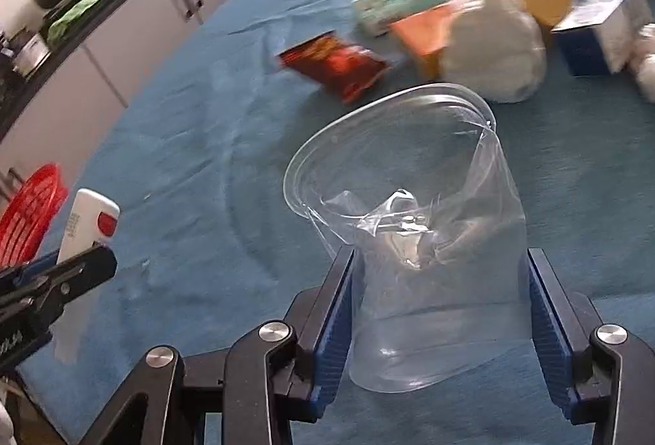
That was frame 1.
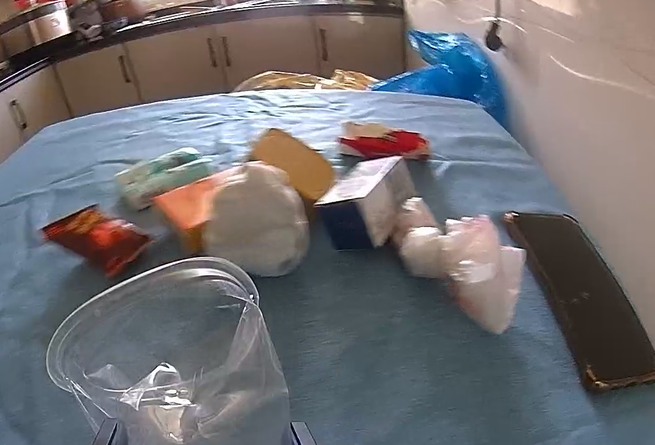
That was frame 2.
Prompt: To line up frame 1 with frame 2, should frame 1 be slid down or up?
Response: down

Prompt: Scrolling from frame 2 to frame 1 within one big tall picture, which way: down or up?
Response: down

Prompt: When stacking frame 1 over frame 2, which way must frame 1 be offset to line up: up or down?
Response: down

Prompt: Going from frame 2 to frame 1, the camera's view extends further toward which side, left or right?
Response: left

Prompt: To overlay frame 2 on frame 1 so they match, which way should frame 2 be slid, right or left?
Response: right

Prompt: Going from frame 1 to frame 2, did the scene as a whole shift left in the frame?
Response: yes

